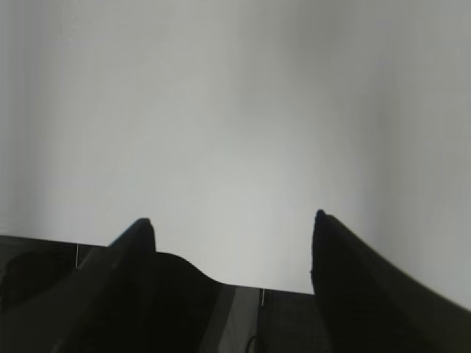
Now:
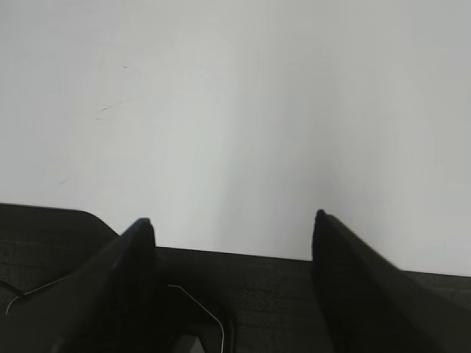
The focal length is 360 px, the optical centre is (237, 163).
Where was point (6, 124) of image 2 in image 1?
[96, 177]
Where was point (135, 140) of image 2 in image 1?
[215, 192]
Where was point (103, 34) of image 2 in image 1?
[175, 82]
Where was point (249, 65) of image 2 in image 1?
[327, 115]
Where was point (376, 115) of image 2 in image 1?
[456, 171]
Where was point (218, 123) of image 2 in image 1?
[295, 177]
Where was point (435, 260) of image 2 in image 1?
out of view
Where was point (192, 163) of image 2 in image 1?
[270, 216]
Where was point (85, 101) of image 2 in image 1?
[165, 154]
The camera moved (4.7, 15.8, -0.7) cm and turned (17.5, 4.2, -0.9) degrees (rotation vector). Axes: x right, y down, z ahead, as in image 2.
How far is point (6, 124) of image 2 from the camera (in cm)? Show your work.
Same point in image 1: (96, 177)
Lens distortion: small
Without the rotation = (96, 177) rotated by (-17.5, -4.2, 0.9) degrees = (53, 292)
Parallax in y = 292 − 124 = 168 px
Pixels from centre = 292 − 163 = 129 px
Depth = (focal length × move down − pixels from centre × move ahead) / parallax = (360 × 15.8 − 129 × (-0.7)) / 168 = (5688 − (-90.3)) / 168 = 5778.3 / 168 = 34.4 cm
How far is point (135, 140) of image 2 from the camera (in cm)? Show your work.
Same point in image 1: (215, 192)
Lens distortion: small
Without the rotation = (215, 192) rotated by (-17.5, -4.2, 0.9) degrees = (184, 309)
Parallax in y = 309 − 140 = 169 px
Pixels from centre = 309 − 163 = 146 px
Depth = (focal length × move down − pixels from centre × move ahead) / parallax = (360 × 15.8 − 146 × (-0.7)) / 169 = (5688 − (-102.2)) / 169 = 5790.2 / 169 = 34.3 cm
